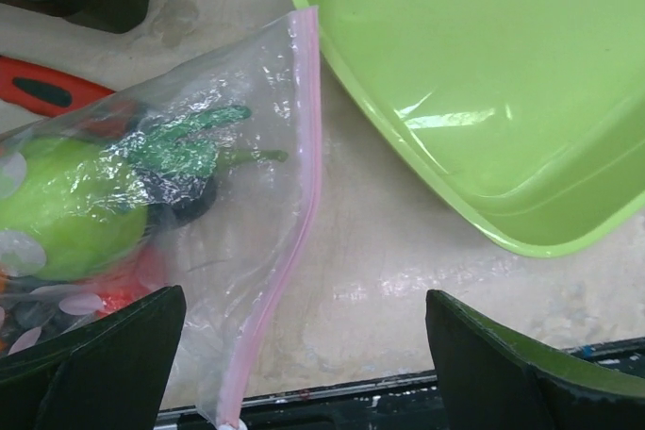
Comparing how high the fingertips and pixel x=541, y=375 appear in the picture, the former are higher.
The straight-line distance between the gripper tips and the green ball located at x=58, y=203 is 13 centimeters.
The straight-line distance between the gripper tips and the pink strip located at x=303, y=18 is 15 centimeters.
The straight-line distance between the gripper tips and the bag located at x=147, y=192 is 12 centimeters.
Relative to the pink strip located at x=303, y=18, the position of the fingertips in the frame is lower.
